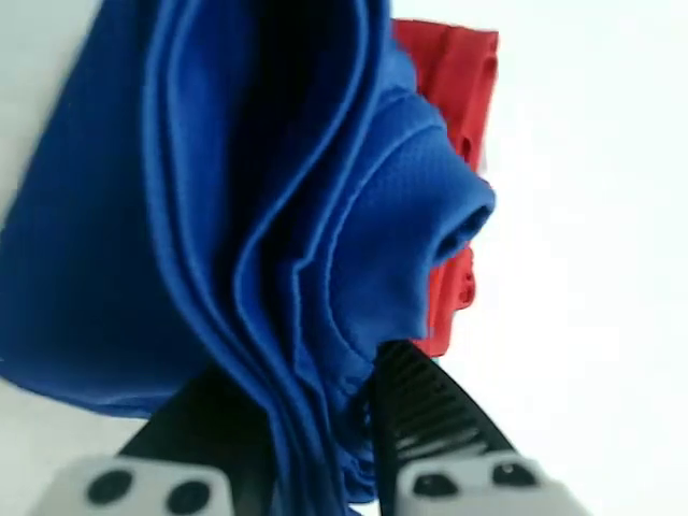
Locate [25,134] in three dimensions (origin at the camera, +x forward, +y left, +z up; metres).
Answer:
(0.220, 0.150, 0.056)

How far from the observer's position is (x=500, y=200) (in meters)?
0.27

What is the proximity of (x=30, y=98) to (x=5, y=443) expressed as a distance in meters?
0.16

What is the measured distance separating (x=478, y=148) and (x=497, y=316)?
0.12 m

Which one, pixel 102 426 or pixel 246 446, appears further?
pixel 102 426

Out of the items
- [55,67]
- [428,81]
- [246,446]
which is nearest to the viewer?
[246,446]

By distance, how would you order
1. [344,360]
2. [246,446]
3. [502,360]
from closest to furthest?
[246,446] < [344,360] < [502,360]

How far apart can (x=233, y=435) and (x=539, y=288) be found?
23.0 cm

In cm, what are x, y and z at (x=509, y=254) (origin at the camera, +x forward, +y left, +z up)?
(27.4, -8.7, 0.2)

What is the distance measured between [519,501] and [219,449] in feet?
0.16

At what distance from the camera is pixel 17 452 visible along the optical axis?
0.22 m

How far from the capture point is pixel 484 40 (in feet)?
0.57

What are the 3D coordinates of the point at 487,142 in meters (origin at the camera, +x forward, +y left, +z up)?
(0.272, -0.074, 0.065)

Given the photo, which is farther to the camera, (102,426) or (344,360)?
(102,426)

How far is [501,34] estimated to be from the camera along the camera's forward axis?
10.89 inches

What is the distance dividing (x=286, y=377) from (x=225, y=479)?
2.5 centimetres

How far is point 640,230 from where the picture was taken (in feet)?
0.96

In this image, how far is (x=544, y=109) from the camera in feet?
0.92

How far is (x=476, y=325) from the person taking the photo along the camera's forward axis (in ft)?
0.88

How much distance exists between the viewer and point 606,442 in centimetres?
28.8

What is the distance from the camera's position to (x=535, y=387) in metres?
0.28

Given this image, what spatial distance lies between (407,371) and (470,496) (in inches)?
1.51
